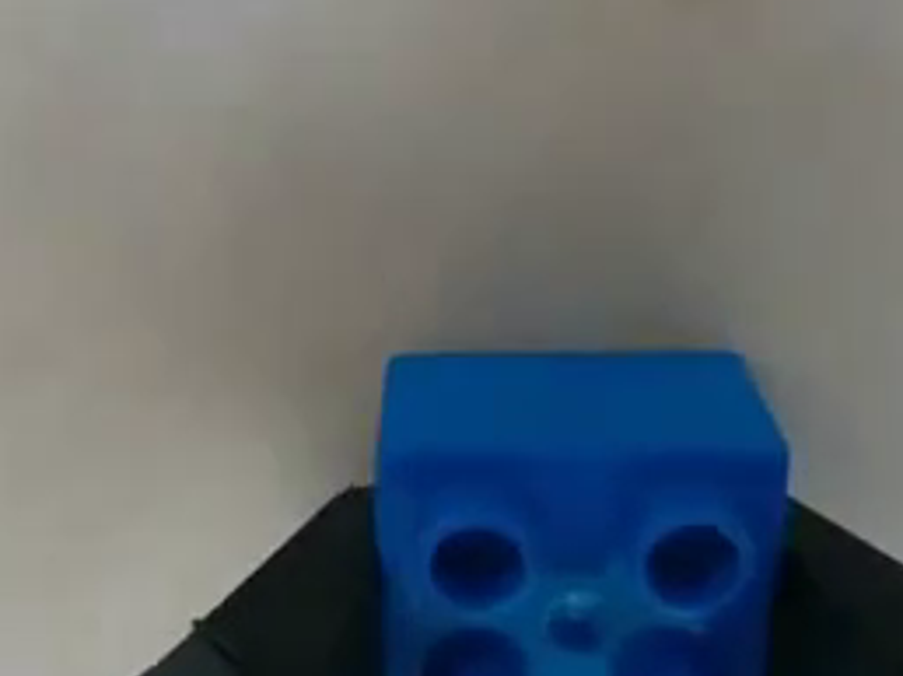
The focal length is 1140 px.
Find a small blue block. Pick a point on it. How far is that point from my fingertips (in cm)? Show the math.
Where the fingertips would meet: at (552, 553), depth ≈ 11.0 cm
Small blue block: at (575, 558), depth ≈ 8.8 cm
Forward = object depth − fingertip depth = 8.8 − 11.0 = -2.2 cm
Right of the fingertips ≈ 0.0 cm
Down from the fingertips ≈ -0.3 cm
Total distance = √(forward² + right² + down²) = √((-2.2)² + 0.0² + (-0.3)²) = 2.2 cm
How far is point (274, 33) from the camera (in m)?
0.096
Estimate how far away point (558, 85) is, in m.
0.095
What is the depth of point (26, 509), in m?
0.116
